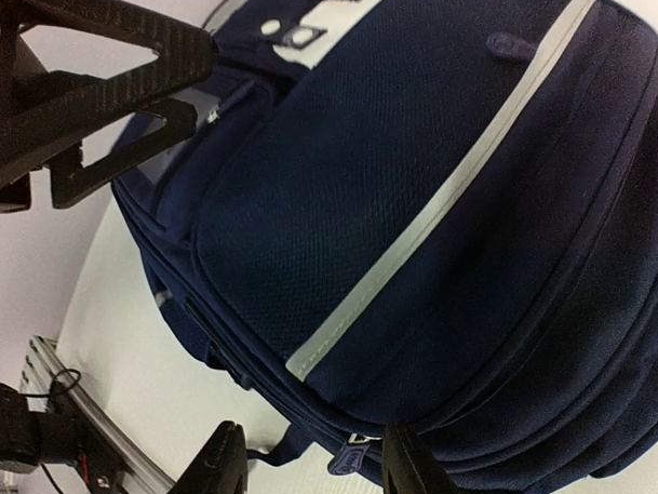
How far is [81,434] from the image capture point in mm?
326

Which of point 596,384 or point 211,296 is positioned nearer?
point 596,384

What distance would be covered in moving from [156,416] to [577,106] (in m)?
0.41

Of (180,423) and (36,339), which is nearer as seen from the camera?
(180,423)

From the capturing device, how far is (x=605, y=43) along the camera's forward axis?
0.387 ft

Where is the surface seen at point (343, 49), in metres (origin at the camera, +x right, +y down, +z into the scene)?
(0.008, -0.106, 0.181)

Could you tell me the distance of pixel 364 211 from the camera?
5.64 inches

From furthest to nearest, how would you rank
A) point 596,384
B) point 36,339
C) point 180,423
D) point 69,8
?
point 36,339, point 180,423, point 596,384, point 69,8

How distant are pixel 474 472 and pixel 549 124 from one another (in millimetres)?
141

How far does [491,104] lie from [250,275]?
0.408ft

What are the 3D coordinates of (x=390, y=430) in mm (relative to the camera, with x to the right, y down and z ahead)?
(16, 48, 88)

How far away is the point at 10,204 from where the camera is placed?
9.7 centimetres

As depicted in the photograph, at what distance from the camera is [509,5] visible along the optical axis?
0.479 ft

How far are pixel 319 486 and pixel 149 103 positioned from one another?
0.868ft

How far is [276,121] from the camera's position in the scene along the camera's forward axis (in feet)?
0.59

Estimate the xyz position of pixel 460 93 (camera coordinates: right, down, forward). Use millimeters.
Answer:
(56, -65, 143)

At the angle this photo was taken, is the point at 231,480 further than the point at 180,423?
No

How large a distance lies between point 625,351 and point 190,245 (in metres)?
0.20

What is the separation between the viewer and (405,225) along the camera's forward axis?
5.29 inches

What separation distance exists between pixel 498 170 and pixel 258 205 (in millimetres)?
102

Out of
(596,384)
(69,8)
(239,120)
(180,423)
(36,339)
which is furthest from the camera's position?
(36,339)

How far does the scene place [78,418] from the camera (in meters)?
0.34

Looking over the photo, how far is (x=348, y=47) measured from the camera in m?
0.18
